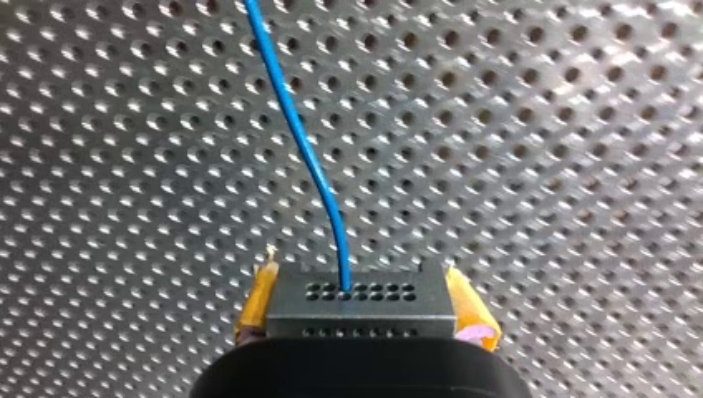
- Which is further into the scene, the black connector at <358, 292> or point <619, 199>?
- point <619, 199>
